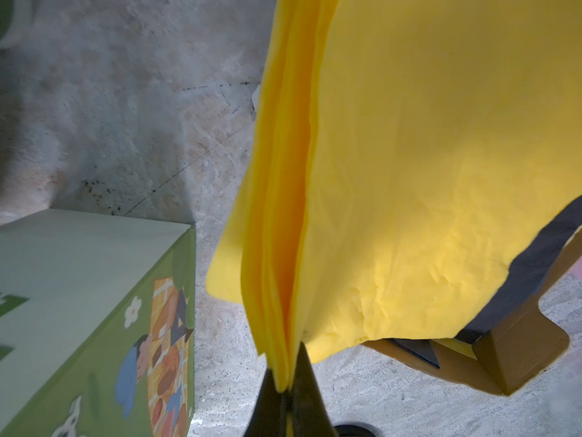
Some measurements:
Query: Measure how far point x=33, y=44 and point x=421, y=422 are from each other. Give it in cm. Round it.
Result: 47 centimetres
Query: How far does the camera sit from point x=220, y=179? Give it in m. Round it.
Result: 0.18 metres
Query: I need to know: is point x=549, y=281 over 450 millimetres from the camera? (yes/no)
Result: No
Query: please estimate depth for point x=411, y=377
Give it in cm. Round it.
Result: 26 centimetres
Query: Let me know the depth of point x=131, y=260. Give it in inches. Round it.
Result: 5 inches
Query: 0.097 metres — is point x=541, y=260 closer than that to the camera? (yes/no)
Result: No
